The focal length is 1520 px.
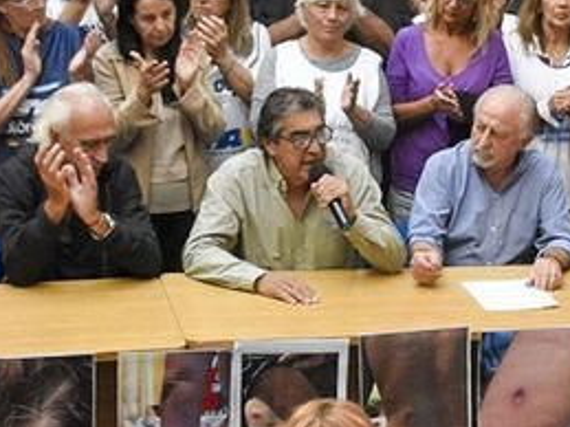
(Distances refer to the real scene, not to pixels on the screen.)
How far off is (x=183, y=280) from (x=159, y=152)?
64 centimetres

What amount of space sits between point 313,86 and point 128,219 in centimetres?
91

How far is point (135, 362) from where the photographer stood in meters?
3.65

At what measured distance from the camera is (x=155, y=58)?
472 centimetres

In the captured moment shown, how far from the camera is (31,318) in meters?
3.90

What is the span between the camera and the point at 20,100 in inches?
185

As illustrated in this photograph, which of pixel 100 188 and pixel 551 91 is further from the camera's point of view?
pixel 551 91

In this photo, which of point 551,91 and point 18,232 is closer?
point 18,232

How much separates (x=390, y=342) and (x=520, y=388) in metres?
0.40

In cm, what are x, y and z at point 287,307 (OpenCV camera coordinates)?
(1, 24, 400)

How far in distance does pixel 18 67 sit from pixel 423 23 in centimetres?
137

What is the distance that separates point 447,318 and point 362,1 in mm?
2126

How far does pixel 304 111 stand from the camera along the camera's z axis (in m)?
4.08

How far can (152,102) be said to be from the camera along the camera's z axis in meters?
4.68

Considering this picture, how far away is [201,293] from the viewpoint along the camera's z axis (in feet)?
13.5

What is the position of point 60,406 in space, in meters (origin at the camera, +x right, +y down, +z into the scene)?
(-0.53, 0.46, 3.67)

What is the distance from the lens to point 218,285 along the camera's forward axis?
418 cm

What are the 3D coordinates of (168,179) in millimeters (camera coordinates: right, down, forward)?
(-363, -107, 4762)

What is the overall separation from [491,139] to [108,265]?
113cm

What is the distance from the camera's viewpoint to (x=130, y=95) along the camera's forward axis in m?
4.65

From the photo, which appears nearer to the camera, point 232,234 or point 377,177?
point 232,234
